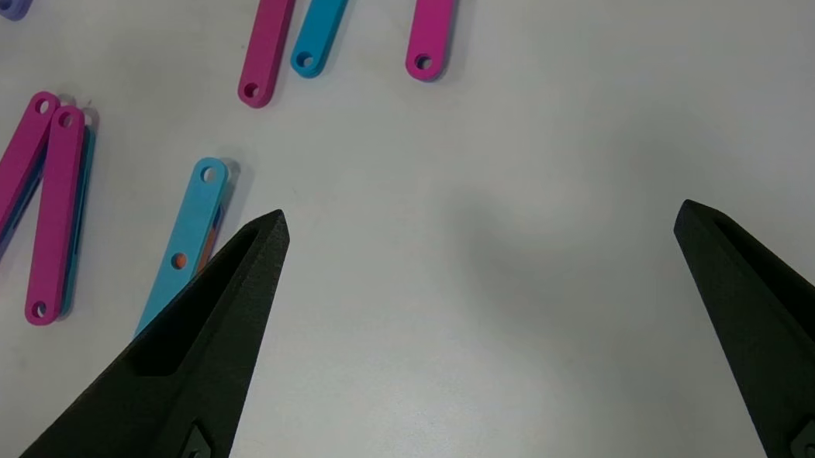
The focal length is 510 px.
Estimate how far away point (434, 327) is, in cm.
25.7
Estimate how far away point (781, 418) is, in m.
0.084
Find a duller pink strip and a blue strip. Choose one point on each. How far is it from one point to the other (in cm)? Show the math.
Duller pink strip: at (427, 58), depth ≈ 27.5 cm
Blue strip: at (310, 63), depth ≈ 28.9 cm
Offset in the image plane ≈ 6.8 cm
Depth offset = 28.9 - 27.5 = 1.4 cm
Distance = √(offset in the image plane² + depth offset²) = √(6.8² + 1.4²) = 6.9 cm
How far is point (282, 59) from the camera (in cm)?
29.5
